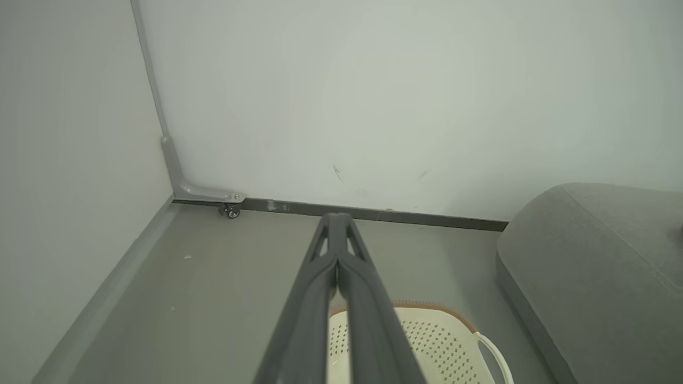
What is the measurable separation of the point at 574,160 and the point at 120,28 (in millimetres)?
1313

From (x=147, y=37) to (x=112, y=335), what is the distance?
2.375 feet

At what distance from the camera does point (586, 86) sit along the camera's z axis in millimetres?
670

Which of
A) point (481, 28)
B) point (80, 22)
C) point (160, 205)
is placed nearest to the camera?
point (80, 22)

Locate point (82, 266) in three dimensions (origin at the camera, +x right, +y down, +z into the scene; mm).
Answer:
(-542, 130, 515)

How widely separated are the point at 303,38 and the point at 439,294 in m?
0.777

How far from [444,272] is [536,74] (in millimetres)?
608

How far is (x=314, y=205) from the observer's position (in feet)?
3.058

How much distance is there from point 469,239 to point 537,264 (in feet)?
1.158

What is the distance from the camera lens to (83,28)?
0.463 m

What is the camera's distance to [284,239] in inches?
32.83

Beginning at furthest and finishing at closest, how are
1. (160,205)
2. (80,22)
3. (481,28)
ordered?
(160,205)
(481,28)
(80,22)

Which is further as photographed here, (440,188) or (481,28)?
(440,188)

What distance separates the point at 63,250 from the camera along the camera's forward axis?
471 millimetres

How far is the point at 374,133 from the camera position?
0.774 m

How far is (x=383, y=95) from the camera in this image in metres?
0.709

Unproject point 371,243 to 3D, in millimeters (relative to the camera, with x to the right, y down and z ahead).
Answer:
(100, 131, 863)

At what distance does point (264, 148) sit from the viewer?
0.809 metres

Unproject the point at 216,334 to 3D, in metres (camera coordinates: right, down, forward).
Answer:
(-0.284, 0.297, 0.579)

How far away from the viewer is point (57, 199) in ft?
1.483

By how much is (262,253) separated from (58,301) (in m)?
0.444

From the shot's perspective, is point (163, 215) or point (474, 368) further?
point (163, 215)

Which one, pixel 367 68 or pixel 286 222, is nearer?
pixel 367 68
